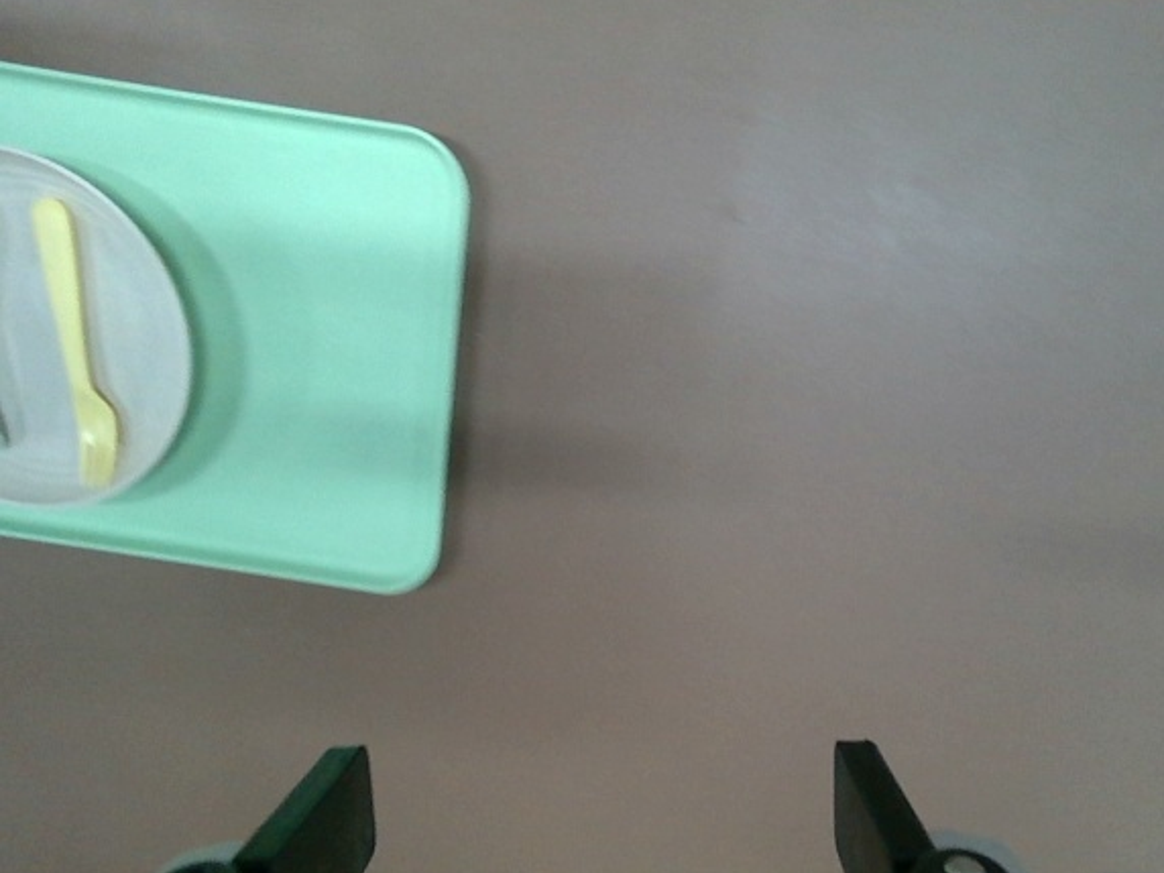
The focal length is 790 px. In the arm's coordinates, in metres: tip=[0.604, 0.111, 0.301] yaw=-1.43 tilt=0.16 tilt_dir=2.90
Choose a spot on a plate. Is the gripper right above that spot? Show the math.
Plate: at (137, 332)
Spot straight below the gripper: (662, 437)
Offset right in the picture: about -0.299 m
Offset up in the picture: about 0.064 m
Picture right, in the arm's axes = (cos(yaw), sin(yaw)) = (cos(-1.43), sin(-1.43)) = (0.140, -0.990)
Picture up, in the arm's axes = (-sin(yaw), cos(yaw)) = (0.990, 0.140)
Move = offset right * picture right + offset up * picture up = -0.299 * (0.140, -0.990) + 0.064 * (0.990, 0.140) = (0.021, 0.305) m
New position = tip + move = (0.604, 0.111) + (0.021, 0.305) = (0.625, 0.416) m
Length of the move = sqrt(0.021^2 + 0.305^2) = 0.306 m
Lined up (within 0.02 m)? 0.306 >= 0.02, so no
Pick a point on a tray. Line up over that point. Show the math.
Tray: at (306, 230)
Spot straight below the gripper: (662, 437)
Offset right in the picture: about -0.193 m
Offset up in the picture: about 0.117 m
Picture right, in the arm's axes = (cos(yaw), sin(yaw)) = (cos(-1.43), sin(-1.43)) = (0.140, -0.990)
Picture up, in the arm's axes = (-sin(yaw), cos(yaw)) = (0.990, 0.140)
Move = offset right * picture right + offset up * picture up = -0.193 * (0.140, -0.990) + 0.117 * (0.990, 0.140) = (0.089, 0.207) m
New position = tip + move = (0.604, 0.111) + (0.089, 0.207) = (0.693, 0.318) m
Length of the move = sqrt(0.089^2 + 0.207^2) = 0.225 m
Lined up before moving (within 0.02 m)? 0.225 >= 0.02, so no
